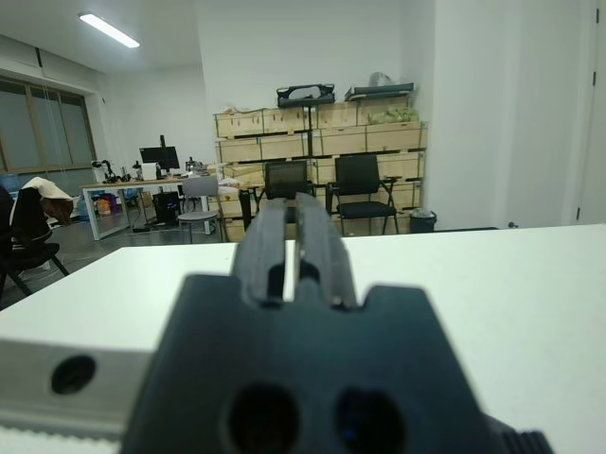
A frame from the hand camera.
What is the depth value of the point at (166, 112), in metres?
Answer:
4.020 metres
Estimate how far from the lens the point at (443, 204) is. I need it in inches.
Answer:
91.7 inches
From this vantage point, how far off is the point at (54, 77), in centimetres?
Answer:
353.0 centimetres
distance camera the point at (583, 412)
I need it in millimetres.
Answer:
189 millimetres
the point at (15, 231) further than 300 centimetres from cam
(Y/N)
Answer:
N
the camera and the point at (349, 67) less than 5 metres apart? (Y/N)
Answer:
Y
